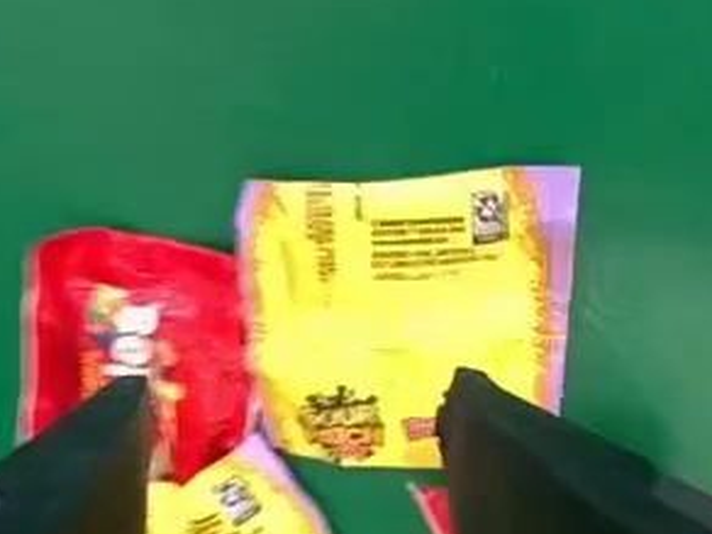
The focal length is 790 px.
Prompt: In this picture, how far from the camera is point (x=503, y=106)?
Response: 7.7 inches.

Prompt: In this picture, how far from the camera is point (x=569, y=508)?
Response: 3.0 inches.

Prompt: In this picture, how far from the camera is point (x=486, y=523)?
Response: 3.6 inches.

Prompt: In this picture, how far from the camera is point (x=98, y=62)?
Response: 7.9 inches.

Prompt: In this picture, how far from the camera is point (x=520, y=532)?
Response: 3.3 inches.

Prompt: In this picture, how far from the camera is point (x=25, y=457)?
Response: 2.9 inches.

